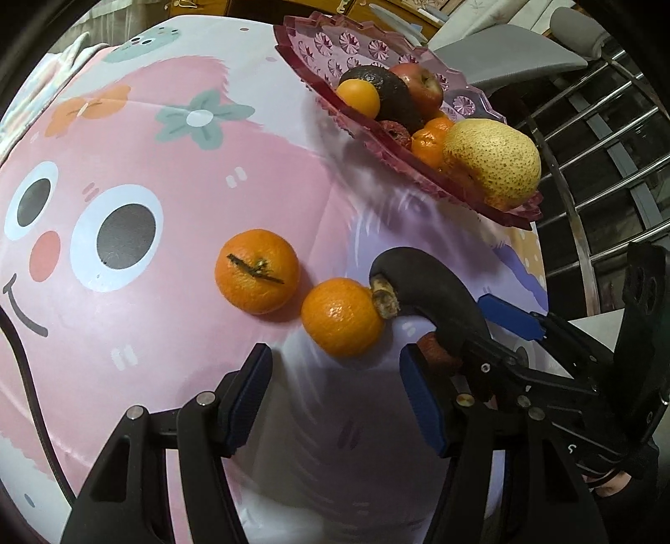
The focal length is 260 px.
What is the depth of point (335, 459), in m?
0.122
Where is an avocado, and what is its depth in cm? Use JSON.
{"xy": [398, 108], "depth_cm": 15.8}
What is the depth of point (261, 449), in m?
0.110
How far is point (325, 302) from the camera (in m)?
0.111
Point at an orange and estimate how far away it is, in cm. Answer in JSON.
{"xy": [256, 270], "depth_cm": 10.0}
